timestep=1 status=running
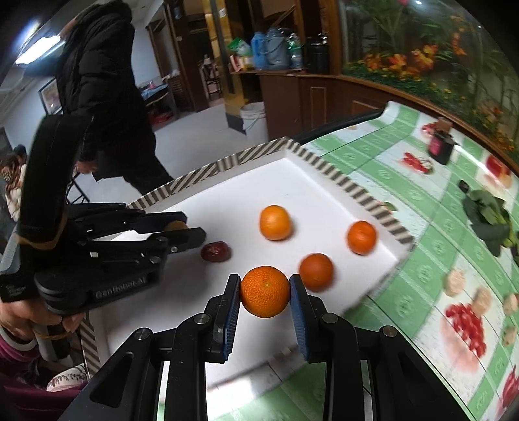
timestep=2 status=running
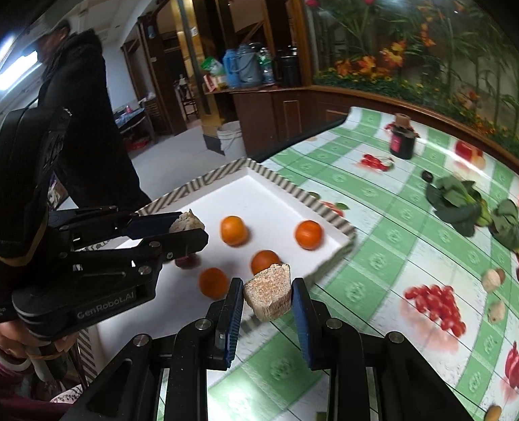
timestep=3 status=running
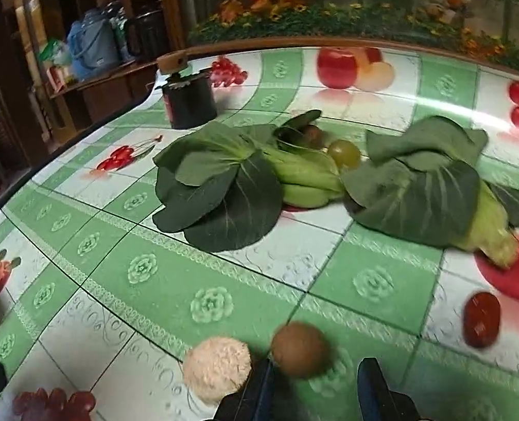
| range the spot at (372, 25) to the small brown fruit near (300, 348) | 1101 millimetres. |
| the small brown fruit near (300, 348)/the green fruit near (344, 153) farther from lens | The green fruit. |
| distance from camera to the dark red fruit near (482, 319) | 107 millimetres. |
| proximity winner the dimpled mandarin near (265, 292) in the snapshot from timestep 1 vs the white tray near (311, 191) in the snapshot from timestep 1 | The dimpled mandarin. |
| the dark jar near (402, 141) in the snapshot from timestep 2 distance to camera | 337 millimetres. |
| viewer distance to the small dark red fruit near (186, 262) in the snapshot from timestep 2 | 228 millimetres. |
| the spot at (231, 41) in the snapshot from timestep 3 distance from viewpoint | 1132 millimetres. |
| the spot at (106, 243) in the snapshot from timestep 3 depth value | 214 millimetres. |
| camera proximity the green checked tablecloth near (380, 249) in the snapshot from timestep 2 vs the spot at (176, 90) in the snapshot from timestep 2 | The green checked tablecloth near (380, 249) in the snapshot from timestep 2. |
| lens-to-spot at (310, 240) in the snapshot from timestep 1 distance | 200 millimetres. |
